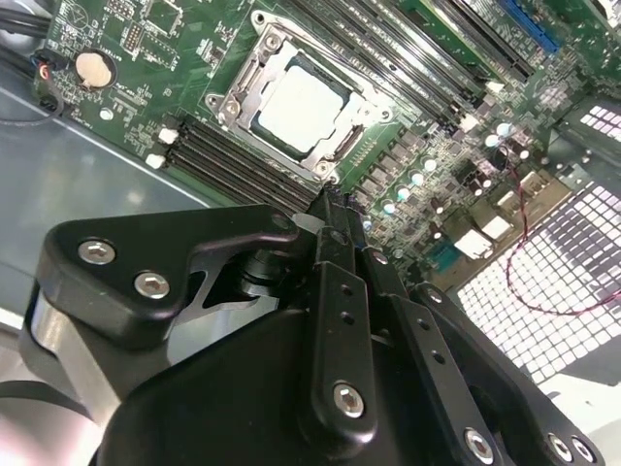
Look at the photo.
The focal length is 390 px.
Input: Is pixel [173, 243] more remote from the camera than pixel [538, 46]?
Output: No
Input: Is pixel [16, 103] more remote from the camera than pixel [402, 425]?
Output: Yes
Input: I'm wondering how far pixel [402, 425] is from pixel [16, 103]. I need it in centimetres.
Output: 27.4 centimetres
